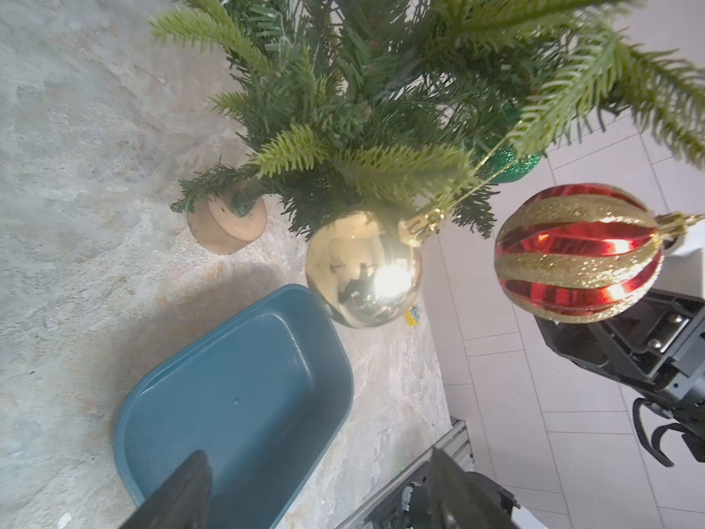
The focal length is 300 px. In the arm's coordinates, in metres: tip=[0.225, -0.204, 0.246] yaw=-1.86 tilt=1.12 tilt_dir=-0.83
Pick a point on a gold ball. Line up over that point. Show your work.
Gold ball: pixel (362, 256)
Going straight down, the gripper lands at: (107, 440)
Gap right in the image ≈ 0.018 m
Gap up in the image ≈ 0.071 m
Image right, in the arm's axes = (cos(yaw), sin(yaw)) = (cos(-1.86), sin(-1.86)) = (-0.285, -0.958)
Image up, in the arm's axes = (-sin(yaw), cos(yaw)) = (0.958, -0.285)
Move = gap right * image right + gap up * image up = 0.018 * (-0.285, -0.958) + 0.071 * (0.958, -0.285) = (0.063, -0.037) m
New position = tip + move = (0.225, -0.204) + (0.063, -0.037) = (0.288, -0.241) m
Distance to move = sqrt(0.063^2 + (-0.037)^2) = 0.073 m
Lined up before moving (within 0.02 m)? 0.073 >= 0.02, so no
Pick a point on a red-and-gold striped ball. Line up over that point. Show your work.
Red-and-gold striped ball: pixel (579, 243)
Going straight down, the gripper lands at: (107, 440)
Gap right in the image ≈ 0.102 m
Gap up in the image ≈ 0.085 m
Image right, in the arm's axes = (cos(yaw), sin(yaw)) = (cos(-1.86), sin(-1.86)) = (-0.285, -0.958)
Image up, in the arm's axes = (-sin(yaw), cos(yaw)) = (0.958, -0.285)
Move = gap right * image right + gap up * image up = 0.102 * (-0.285, -0.958) + 0.085 * (0.958, -0.285) = (0.052, -0.122) m
New position = tip + move = (0.225, -0.204) + (0.052, -0.122) = (0.277, -0.326) m
Distance to move = sqrt(0.052^2 + (-0.122)^2) = 0.133 m
Lined up before moving (within 0.02 m)? 0.133 >= 0.02, so no
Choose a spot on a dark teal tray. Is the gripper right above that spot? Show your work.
Dark teal tray: pixel (249, 398)
Going straight down, the gripper lands at: (107, 440)
Gap right in the image ≈ 0.128 m
Gap up in the image ≈ 0.037 m
Image right, in the arm's axes = (cos(yaw), sin(yaw)) = (cos(-1.86), sin(-1.86)) = (-0.285, -0.958)
Image up, in the arm's axes = (-sin(yaw), cos(yaw)) = (0.958, -0.285)
Move = gap right * image right + gap up * image up = 0.128 * (-0.285, -0.958) + 0.037 * (0.958, -0.285) = (-0.001, -0.133) m
New position = tip + move = (0.225, -0.204) + (-0.001, -0.133) = (0.224, -0.337) m
Distance to move = sqrt((-0.001)^2 + (-0.133)^2) = 0.133 m
Lined up (within 0.02 m)? 0.133 >= 0.02, so no
